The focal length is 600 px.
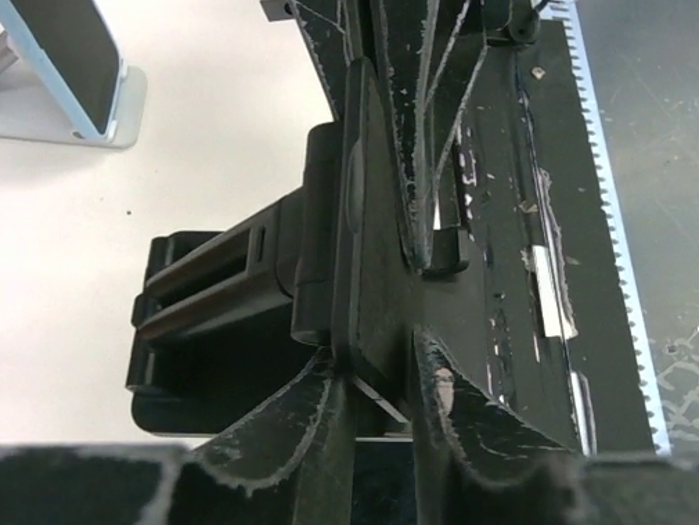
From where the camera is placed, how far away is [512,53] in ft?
1.640

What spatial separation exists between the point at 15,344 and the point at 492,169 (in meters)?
0.345

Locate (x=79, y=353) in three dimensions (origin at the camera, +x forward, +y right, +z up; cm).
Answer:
(37.5, -16.4, -5.6)

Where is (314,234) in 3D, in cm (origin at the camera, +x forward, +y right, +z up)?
(12.3, -0.7, 0.6)

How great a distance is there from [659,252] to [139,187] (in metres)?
0.388

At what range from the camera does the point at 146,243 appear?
40.5 centimetres

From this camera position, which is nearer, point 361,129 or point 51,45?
point 361,129

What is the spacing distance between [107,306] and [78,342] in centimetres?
2.7

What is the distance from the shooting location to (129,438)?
0.361 m

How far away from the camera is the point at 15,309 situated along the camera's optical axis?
0.380 m

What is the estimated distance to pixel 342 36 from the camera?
0.451 feet

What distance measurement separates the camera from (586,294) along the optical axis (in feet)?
1.402

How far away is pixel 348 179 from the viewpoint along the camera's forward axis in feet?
0.399

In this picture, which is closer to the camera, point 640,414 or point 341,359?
point 341,359

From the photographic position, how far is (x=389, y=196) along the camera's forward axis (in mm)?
138

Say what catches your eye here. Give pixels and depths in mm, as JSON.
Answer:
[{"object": "blue-cased phone", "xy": [51, 27], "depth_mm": 334}]

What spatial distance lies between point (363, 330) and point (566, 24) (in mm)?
504

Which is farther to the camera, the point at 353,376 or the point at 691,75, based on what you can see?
the point at 691,75
